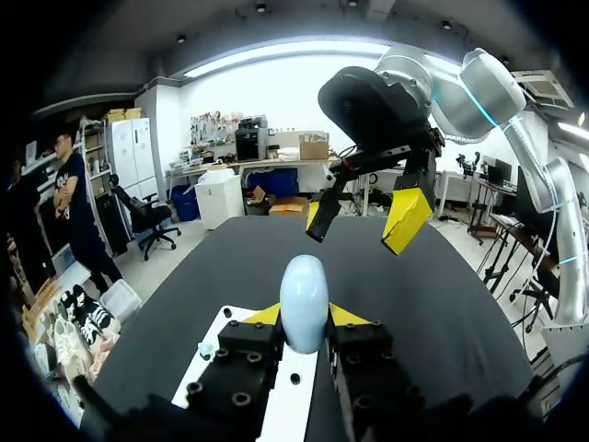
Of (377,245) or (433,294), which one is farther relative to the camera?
(377,245)

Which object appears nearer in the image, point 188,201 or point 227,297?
point 227,297

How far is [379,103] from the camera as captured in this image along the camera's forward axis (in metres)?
0.134

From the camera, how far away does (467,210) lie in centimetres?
263.1

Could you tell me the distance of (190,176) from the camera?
2.982 metres

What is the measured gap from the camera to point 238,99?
2513mm

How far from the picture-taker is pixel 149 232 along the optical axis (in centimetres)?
190.5

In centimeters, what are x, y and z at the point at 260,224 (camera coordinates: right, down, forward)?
(-14.2, -2.3, 57.7)

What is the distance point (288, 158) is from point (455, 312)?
2.379m

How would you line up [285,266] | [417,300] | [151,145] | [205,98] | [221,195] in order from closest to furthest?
1. [417,300]
2. [285,266]
3. [221,195]
4. [151,145]
5. [205,98]

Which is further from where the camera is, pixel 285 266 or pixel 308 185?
pixel 308 185

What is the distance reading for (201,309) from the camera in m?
0.275

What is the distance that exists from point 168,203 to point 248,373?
335.1cm

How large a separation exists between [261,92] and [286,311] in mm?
3327

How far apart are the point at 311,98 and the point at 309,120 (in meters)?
0.351

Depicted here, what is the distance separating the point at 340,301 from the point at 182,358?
263 millimetres

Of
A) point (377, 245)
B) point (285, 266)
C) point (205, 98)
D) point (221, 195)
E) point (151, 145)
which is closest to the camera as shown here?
point (285, 266)

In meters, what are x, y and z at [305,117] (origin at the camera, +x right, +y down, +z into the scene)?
(-0.042, -1.709, 2.548)

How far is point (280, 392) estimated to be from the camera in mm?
159

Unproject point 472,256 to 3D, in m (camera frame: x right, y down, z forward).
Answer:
(1.817, 0.272, 1.560)

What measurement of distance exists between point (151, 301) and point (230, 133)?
10.398ft

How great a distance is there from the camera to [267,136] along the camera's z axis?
2.528 metres

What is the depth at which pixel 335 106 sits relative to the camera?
0.509 ft
